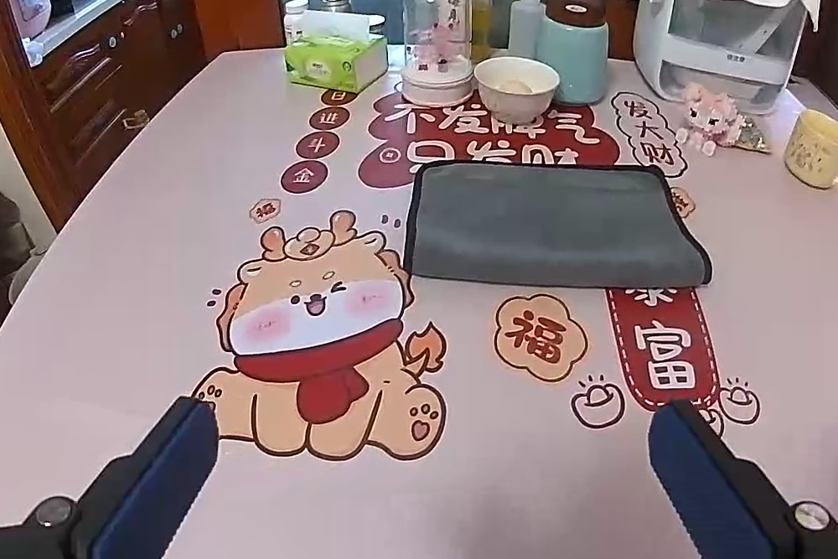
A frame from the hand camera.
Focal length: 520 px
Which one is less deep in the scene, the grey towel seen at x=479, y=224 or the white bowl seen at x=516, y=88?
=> the grey towel
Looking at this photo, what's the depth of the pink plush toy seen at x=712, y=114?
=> roughly 59.8 cm
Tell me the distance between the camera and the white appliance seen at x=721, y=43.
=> roughly 64.1 cm
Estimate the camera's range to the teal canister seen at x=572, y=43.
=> roughly 64.1 cm
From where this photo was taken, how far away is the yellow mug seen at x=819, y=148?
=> roughly 54.3 cm
